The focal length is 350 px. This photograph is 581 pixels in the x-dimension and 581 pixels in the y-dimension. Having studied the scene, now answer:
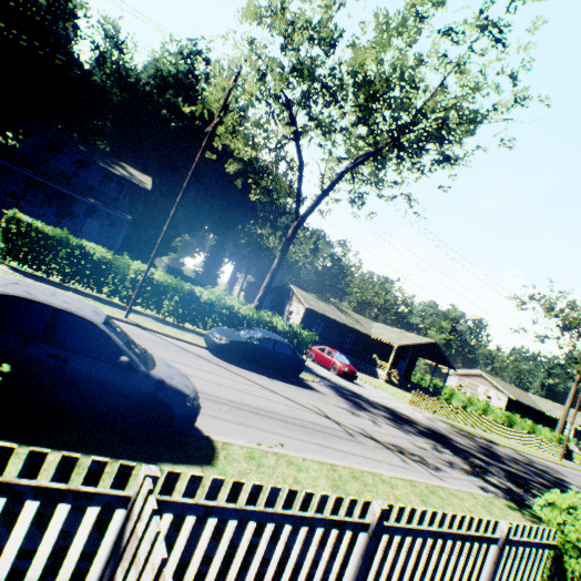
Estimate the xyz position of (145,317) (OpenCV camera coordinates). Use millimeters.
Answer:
(-6763, 1244, 16341)

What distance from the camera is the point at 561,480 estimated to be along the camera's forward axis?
2231 cm

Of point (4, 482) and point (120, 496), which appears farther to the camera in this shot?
point (120, 496)

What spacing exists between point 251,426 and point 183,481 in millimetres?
3709

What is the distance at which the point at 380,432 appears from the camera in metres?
13.9

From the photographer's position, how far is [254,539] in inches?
127

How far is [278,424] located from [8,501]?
25.6 feet

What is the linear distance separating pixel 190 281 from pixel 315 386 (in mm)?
34771

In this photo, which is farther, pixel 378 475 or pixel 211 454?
pixel 378 475

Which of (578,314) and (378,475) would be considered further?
(578,314)

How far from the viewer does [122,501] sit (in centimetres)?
259

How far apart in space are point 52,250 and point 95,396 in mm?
13351

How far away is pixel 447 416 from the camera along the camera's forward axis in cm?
2992

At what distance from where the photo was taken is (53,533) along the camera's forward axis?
3259mm

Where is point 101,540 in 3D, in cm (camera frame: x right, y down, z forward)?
(-137, 180, 260)

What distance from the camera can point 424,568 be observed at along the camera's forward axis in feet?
14.6

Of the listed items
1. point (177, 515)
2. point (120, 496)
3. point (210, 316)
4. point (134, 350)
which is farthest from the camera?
point (210, 316)

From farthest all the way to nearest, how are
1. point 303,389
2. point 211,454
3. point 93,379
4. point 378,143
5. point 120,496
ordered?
point 378,143
point 303,389
point 211,454
point 93,379
point 120,496

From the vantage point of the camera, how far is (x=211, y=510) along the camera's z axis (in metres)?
2.94

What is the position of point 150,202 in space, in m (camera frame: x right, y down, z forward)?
(-19.83, -12.46, 48.71)

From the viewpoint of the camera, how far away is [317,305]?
139ft

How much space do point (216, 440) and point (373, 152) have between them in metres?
20.4

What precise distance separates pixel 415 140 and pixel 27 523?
24828mm
